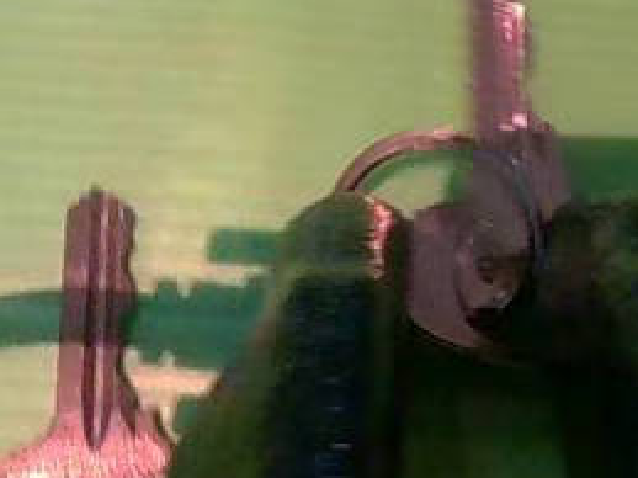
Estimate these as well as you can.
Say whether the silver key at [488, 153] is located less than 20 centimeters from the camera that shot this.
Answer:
Yes.
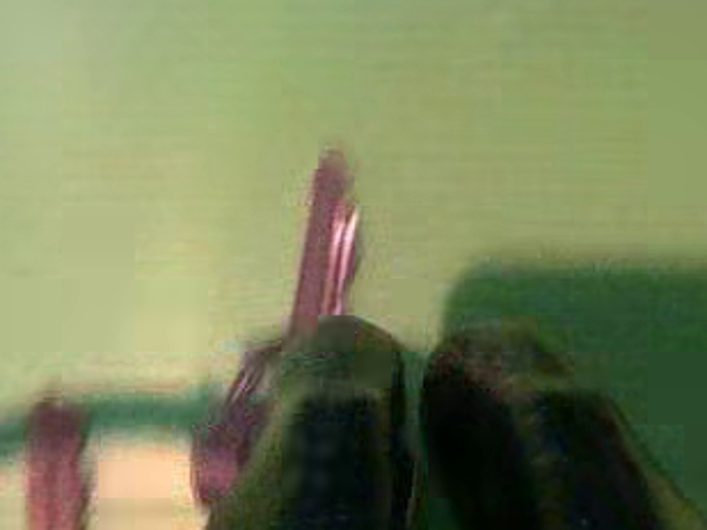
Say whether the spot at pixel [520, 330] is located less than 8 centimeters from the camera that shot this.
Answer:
No.
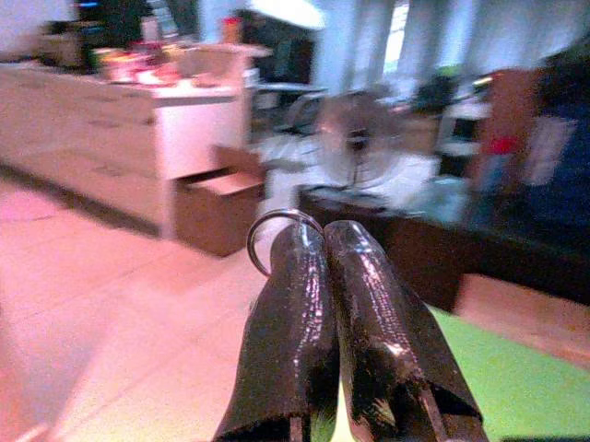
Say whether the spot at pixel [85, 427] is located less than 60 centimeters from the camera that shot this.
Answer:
No.
